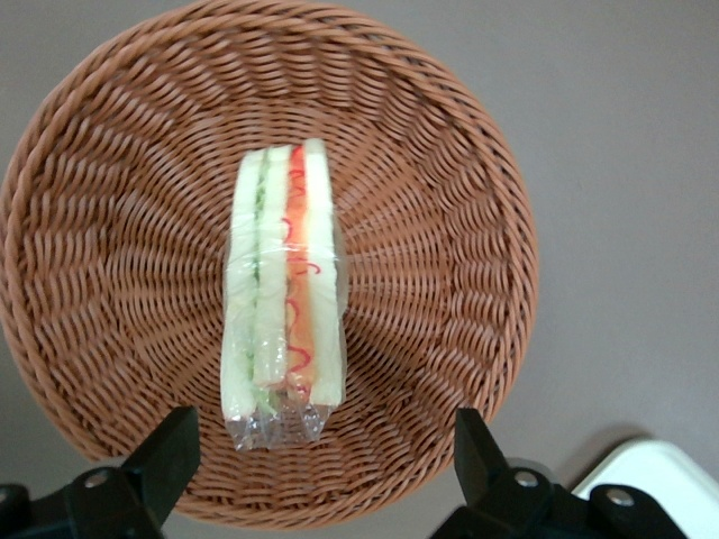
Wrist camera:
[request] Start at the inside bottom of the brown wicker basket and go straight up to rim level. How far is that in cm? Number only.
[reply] 4.5
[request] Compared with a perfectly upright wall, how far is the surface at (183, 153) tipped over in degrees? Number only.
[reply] 83
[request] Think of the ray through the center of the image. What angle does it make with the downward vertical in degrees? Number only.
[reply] 8
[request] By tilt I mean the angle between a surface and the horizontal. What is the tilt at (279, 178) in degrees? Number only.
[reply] 44
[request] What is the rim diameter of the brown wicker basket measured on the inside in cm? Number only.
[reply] 27.4
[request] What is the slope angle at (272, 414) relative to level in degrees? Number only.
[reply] 14
